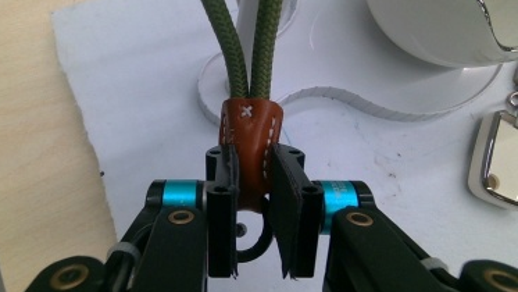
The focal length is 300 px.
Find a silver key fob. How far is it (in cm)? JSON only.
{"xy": [495, 161], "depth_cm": 21.0}
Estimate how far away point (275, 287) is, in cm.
19.7
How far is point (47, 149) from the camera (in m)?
0.224
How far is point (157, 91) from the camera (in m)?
0.220
